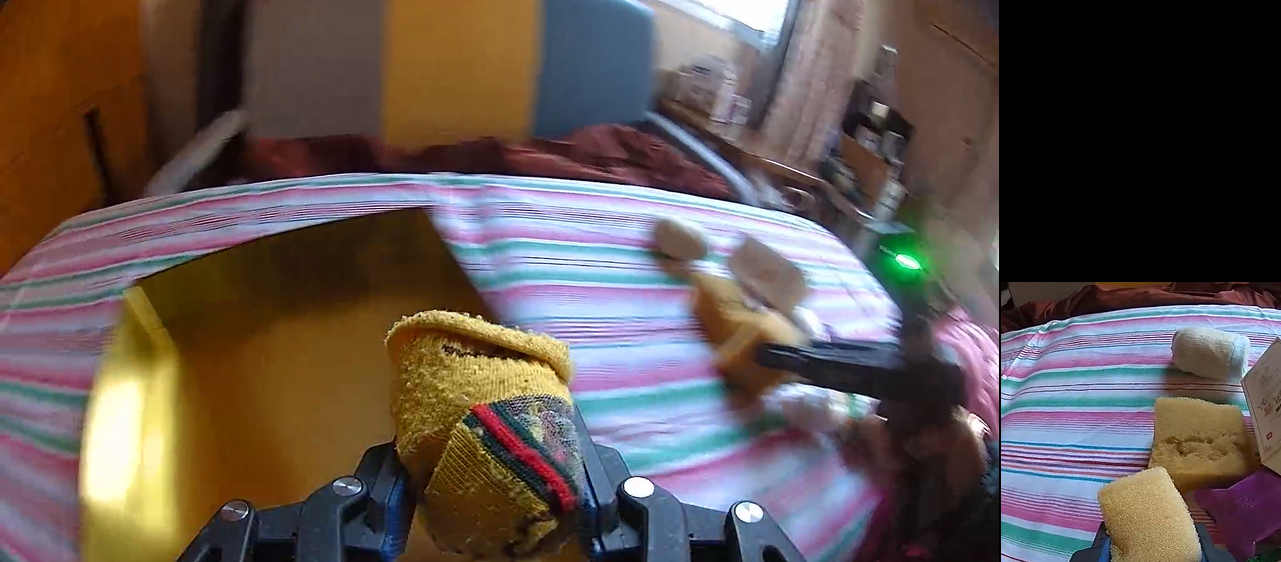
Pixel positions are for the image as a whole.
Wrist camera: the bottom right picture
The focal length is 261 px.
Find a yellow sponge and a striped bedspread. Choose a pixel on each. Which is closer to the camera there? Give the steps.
Yellow sponge: pixel (1153, 538), depth ~ 9.9 cm
Striped bedspread: pixel (1051, 402), depth ~ 25.1 cm
Comparison: 9.9 < 25.1
Closer: yellow sponge
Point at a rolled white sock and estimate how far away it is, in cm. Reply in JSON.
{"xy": [1207, 352], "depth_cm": 21.2}
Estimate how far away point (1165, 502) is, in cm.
10.7
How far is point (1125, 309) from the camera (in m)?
0.355
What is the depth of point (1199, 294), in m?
0.376
